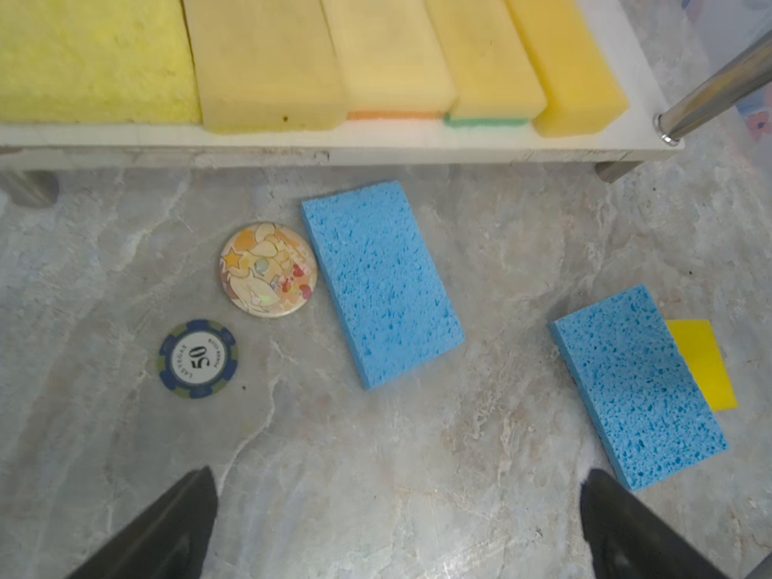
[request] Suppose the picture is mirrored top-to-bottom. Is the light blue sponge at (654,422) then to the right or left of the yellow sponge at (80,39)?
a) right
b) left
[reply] a
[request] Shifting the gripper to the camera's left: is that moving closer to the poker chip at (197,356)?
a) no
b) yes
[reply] b
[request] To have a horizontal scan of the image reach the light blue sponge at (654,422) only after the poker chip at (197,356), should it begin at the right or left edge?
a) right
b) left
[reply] b
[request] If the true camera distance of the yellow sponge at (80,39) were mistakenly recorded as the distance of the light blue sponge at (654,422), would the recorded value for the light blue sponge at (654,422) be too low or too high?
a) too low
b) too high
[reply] a
